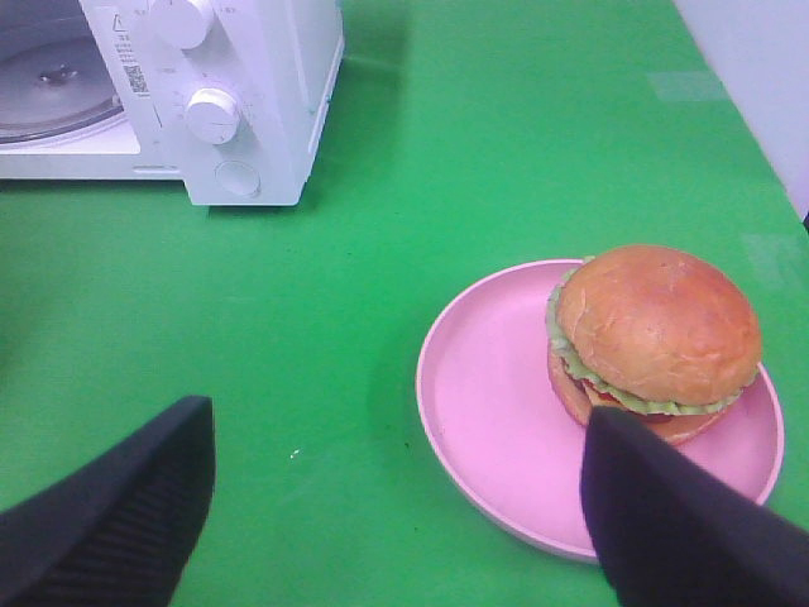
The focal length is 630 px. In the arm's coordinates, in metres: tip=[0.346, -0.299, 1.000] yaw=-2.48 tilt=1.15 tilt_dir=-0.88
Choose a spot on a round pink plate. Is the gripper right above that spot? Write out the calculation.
Round pink plate: at (487, 405)
Going straight down, the gripper lands: below the picture
Offset right in the picture ≈ 0.046 m
Offset up in the picture ≈ 0.165 m
Picture right, in the arm's axes = (cos(yaw), sin(yaw)) = (cos(-2.48), sin(-2.48)) = (-0.789, -0.614)
Picture up, in the arm's axes = (-sin(yaw), cos(yaw)) = (0.614, -0.789)
Move = offset right * picture right + offset up * picture up = 0.046 * (-0.789, -0.614) + 0.165 * (0.614, -0.789) = (0.065, -0.158) m
New position = tip + move = (0.346, -0.299) + (0.065, -0.158) = (0.411, -0.457) m
Distance to move = sqrt(0.065^2 + (-0.158)^2) = 0.171 m
Lined up (within 0.02 m)? 0.171 >= 0.02, so no
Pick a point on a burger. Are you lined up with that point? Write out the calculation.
Burger: at (654, 334)
Going straight down, the gripper lands: below the picture
Offset right in the picture ≈ 0.123 m
Offset up in the picture ≈ 0.145 m
Picture right, in the arm's axes = (cos(yaw), sin(yaw)) = (cos(-2.48), sin(-2.48)) = (-0.789, -0.614)
Picture up, in the arm's axes = (-sin(yaw), cos(yaw)) = (0.614, -0.789)
Move = offset right * picture right + offset up * picture up = 0.123 * (-0.789, -0.614) + 0.145 * (0.614, -0.789) = (-0.008, -0.190) m
New position = tip + move = (0.346, -0.299) + (-0.008, -0.190) = (0.338, -0.489) m
Distance to move = sqrt((-0.008)^2 + (-0.190)^2) = 0.190 m
Lined up (within 0.02 m)? 0.190 >= 0.02, so no
